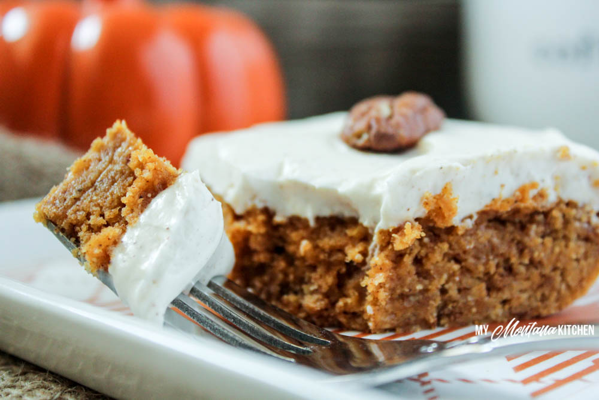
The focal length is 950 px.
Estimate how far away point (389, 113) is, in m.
0.25
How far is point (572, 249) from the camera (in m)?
0.24
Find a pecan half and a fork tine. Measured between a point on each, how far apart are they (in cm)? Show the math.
Pecan half: at (392, 122), depth ≈ 24.0 cm
Fork tine: at (219, 327), depth ≈ 19.9 cm
Gap across the image ≈ 6.1 cm
Depth gap = 24.0 − 19.9 = 4.1 cm
Total distance = √(gap across the image² + depth gap²) = √(6.1² + 4.1²) = 7.3 cm
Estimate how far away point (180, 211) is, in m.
0.20
